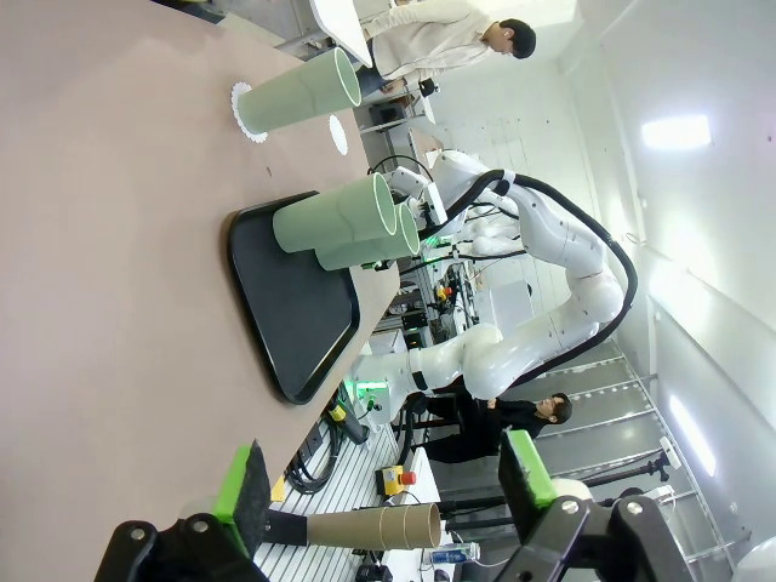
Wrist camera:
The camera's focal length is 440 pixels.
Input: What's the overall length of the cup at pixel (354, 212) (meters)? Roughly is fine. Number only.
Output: 0.17
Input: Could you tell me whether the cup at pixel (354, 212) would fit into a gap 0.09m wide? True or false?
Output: true
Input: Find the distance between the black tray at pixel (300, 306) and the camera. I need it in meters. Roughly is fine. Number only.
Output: 0.63
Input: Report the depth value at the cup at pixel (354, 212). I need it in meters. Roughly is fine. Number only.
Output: 0.55
